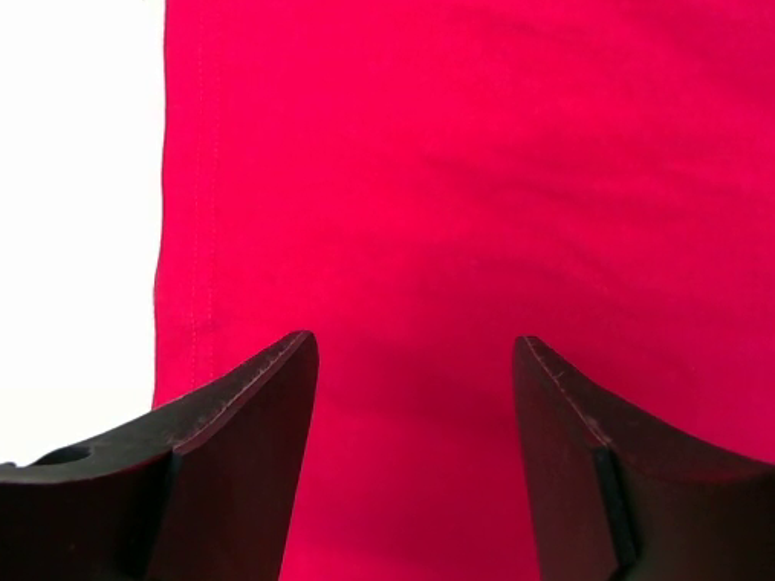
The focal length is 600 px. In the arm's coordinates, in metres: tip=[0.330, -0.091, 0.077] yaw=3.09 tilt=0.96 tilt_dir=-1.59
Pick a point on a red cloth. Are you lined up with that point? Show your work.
Red cloth: pixel (622, 132)
Spot straight below the gripper: (425, 339)
Error right in the picture ≈ 0.067 m
Error up in the picture ≈ 0.071 m
Picture right, in the arm's axes = (cos(yaw), sin(yaw)) = (cos(3.09), sin(3.09)) = (-0.999, 0.052)
Picture up, in the arm's axes = (-sin(yaw), cos(yaw)) = (-0.052, -0.999)
Move = error right * picture right + error up * picture up = 0.067 * (-0.999, 0.052) + 0.071 * (-0.052, -0.999) = (-0.071, -0.067) m
Goal = tip + move = (0.330, -0.091) + (-0.071, -0.067) = (0.259, -0.158) m
Distance to move = sqrt((-0.071)^2 + (-0.067)^2) = 0.098 m
Lined up (within 0.02 m)? 0.098 >= 0.02, so no
